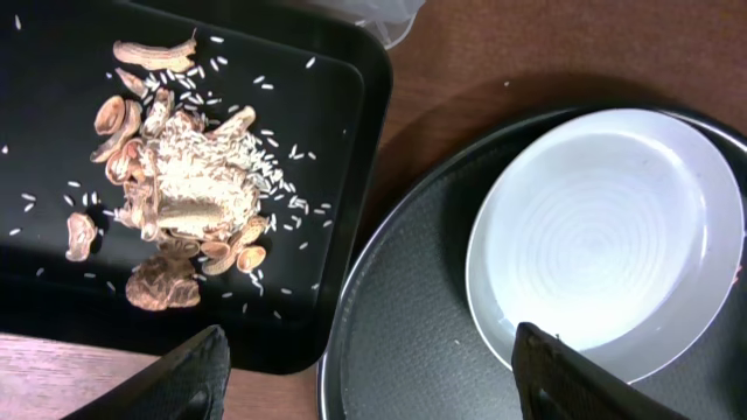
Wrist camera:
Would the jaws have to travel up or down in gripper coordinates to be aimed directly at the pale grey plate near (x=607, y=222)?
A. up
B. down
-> B. down
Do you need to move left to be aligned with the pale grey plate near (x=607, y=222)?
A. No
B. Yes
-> A. No
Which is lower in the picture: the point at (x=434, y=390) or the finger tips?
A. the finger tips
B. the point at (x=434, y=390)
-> B. the point at (x=434, y=390)
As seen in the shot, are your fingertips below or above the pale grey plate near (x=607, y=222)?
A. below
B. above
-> A. below
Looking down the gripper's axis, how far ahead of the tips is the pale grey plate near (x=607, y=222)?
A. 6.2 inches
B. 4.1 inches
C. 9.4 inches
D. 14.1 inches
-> A. 6.2 inches
